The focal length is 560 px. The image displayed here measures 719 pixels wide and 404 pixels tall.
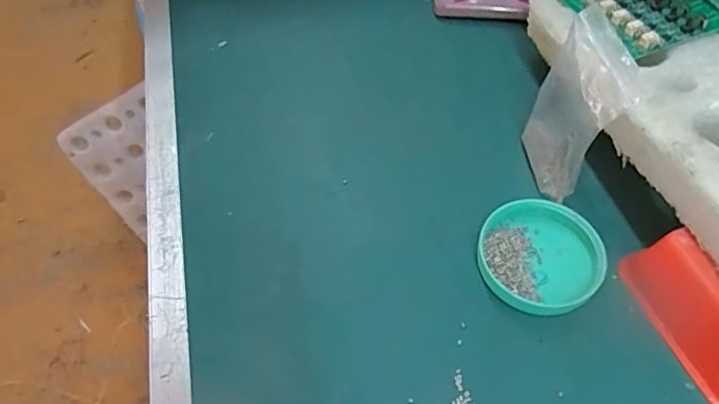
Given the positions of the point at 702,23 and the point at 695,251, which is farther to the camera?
the point at 702,23

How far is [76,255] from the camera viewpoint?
1.21 meters

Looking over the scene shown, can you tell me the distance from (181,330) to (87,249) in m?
1.06

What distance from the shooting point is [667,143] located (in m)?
0.27

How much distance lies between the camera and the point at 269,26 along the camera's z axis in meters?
0.43

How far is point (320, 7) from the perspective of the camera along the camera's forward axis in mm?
459

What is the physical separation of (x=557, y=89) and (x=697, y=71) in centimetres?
7.2

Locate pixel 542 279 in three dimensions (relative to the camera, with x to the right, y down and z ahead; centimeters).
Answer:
(9.9, 4.2, 30.2)

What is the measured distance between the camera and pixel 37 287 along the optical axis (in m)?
1.16

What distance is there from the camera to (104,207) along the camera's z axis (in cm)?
124.1

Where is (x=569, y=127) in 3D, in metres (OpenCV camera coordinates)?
(0.118, -0.042, 0.311)

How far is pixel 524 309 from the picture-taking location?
0.961 feet

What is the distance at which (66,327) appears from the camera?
3.588ft

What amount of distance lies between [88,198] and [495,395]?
120.2 cm

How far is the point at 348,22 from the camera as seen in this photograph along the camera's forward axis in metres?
0.46

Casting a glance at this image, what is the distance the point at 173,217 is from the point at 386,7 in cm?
24.7

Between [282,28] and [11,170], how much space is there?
3.589 ft

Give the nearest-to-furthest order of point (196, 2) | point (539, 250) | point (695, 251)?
point (695, 251) < point (539, 250) < point (196, 2)

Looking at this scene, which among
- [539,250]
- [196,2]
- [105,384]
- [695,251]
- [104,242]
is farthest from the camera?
[104,242]

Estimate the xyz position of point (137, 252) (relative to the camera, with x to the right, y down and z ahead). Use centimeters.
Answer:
(-46.7, 10.7, 117.3)

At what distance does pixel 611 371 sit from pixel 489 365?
0.200 feet

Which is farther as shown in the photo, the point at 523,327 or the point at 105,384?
the point at 105,384

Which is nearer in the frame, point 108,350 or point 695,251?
point 695,251
